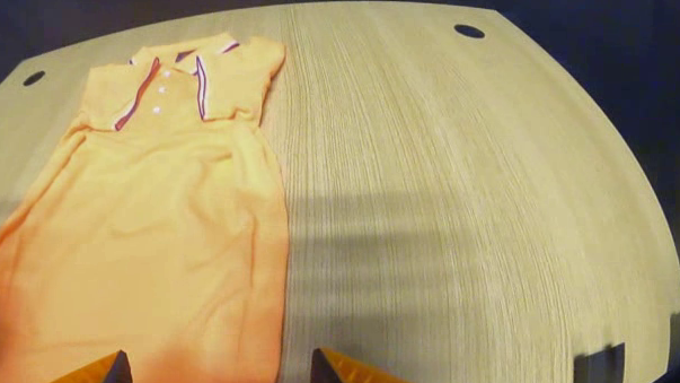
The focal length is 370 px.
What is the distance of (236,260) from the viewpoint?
0.767ft

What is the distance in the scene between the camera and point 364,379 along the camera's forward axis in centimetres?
11.6

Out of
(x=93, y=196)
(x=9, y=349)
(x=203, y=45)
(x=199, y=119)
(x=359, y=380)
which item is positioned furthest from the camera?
(x=203, y=45)

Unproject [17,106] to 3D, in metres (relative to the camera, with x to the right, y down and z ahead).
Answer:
(-0.523, -0.180, 0.413)

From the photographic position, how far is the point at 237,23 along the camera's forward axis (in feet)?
1.79

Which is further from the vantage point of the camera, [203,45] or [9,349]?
[203,45]

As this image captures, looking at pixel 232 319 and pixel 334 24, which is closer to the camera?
pixel 232 319

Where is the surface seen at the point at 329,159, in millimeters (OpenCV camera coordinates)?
(-8, -30, 311)

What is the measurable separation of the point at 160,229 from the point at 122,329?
0.303ft

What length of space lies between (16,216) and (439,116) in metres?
0.44

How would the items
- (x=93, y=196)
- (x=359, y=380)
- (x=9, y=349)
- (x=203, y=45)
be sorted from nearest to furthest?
1. (x=359, y=380)
2. (x=9, y=349)
3. (x=93, y=196)
4. (x=203, y=45)

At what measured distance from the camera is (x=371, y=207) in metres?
0.28

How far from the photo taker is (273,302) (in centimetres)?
21.7

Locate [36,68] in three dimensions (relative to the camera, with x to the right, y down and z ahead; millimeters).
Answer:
(-601, -319, 518)

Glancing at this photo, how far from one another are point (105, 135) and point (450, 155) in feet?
1.17

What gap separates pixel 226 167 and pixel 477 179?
0.710 ft

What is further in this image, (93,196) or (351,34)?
(351,34)

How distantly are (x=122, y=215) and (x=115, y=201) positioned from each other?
21mm

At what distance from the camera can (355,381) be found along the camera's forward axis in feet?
0.38

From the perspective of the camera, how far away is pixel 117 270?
22.3 centimetres

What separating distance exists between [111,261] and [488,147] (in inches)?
13.72

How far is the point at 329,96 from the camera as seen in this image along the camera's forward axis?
38.0 cm

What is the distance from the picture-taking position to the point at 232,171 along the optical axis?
0.948ft
